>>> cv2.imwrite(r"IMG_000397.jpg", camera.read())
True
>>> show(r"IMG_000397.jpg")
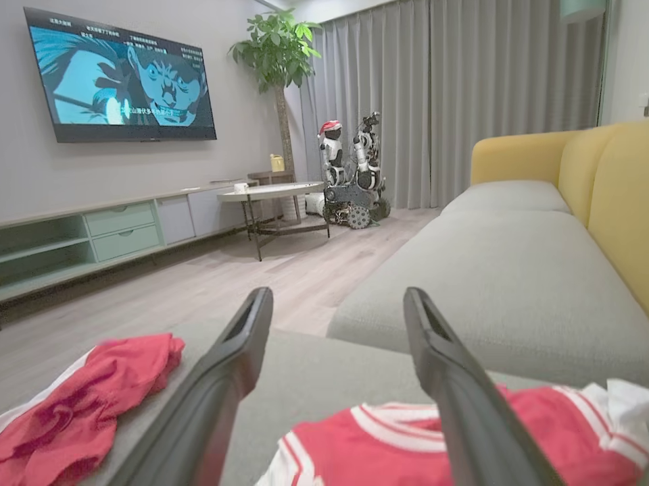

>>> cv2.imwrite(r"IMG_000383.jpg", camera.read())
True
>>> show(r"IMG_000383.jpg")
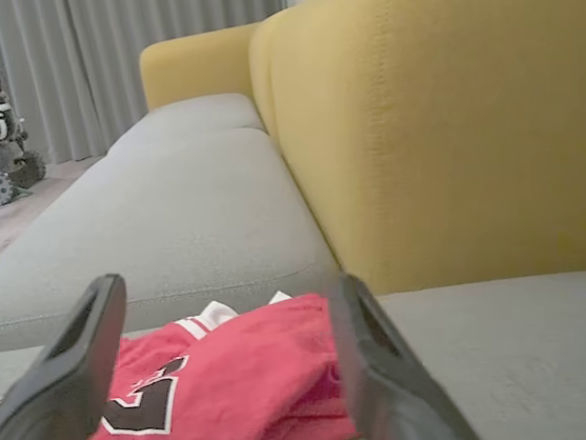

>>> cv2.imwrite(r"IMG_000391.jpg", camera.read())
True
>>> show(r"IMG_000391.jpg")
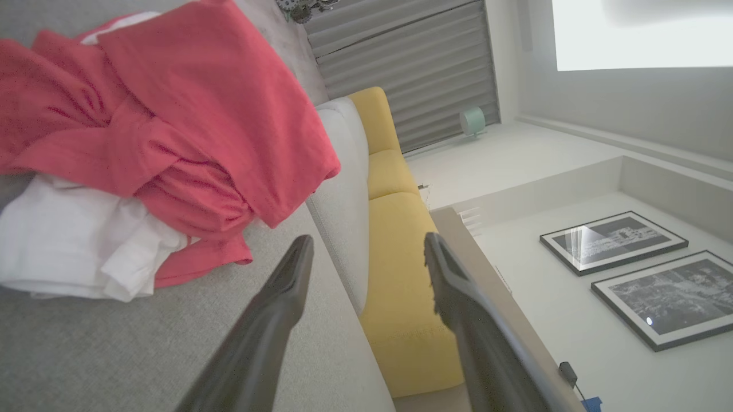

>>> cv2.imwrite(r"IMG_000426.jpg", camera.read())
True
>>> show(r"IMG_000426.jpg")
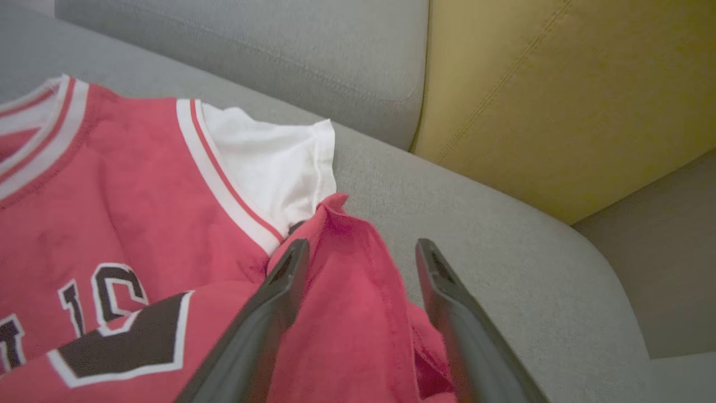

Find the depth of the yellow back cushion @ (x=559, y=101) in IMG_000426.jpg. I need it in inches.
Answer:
The yellow back cushion @ (x=559, y=101) in IMG_000426.jpg is at a depth of 11.9 in.
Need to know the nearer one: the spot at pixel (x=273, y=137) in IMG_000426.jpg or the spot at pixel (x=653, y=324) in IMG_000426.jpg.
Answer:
The spot at pixel (x=273, y=137) in IMG_000426.jpg and the spot at pixel (x=653, y=324) in IMG_000426.jpg differ in depth, and the closer of them is the spot at pixel (x=273, y=137) in IMG_000426.jpg.
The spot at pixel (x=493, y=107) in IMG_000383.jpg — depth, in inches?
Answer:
Relative to the camera, the spot at pixel (x=493, y=107) in IMG_000383.jpg sits at a depth of 21.2 in.
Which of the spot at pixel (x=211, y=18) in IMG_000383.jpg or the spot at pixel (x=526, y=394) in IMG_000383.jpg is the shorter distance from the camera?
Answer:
For the spot at pixel (x=211, y=18) in IMG_000383.jpg versus the spot at pixel (x=526, y=394) in IMG_000383.jpg, closer to the camera is the spot at pixel (x=526, y=394) in IMG_000383.jpg.
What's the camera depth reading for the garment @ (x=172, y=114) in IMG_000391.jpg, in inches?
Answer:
In camera coordinates, the garment @ (x=172, y=114) in IMG_000391.jpg has a depth of 6.0 in.
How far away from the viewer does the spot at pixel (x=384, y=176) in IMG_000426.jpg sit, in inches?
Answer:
The estimated depth of the spot at pixel (x=384, y=176) in IMG_000426.jpg from the camera is 10.4 in.
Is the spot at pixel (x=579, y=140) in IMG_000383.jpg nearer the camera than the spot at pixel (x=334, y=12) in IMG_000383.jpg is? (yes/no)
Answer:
Yes.
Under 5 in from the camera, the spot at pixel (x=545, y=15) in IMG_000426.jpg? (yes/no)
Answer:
No.
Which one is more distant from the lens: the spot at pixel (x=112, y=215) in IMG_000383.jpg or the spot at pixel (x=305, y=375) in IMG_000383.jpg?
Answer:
Comparing the spot at pixel (x=112, y=215) in IMG_000383.jpg with the spot at pixel (x=305, y=375) in IMG_000383.jpg, the object at greater depth is the spot at pixel (x=112, y=215) in IMG_000383.jpg.
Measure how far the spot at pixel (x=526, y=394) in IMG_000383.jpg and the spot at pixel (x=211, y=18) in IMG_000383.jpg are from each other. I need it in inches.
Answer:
The actual distance between the spot at pixel (x=526, y=394) in IMG_000383.jpg and the spot at pixel (x=211, y=18) in IMG_000383.jpg is close to 138.7 in.
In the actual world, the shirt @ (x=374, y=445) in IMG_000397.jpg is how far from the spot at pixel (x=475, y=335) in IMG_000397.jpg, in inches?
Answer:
From the shirt @ (x=374, y=445) in IMG_000397.jpg to the spot at pixel (x=475, y=335) in IMG_000397.jpg it is 12.8 in.
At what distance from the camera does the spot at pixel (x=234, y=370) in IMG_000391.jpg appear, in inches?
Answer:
Along the camera's viewing axis, the spot at pixel (x=234, y=370) in IMG_000391.jpg is 2.3 in out.
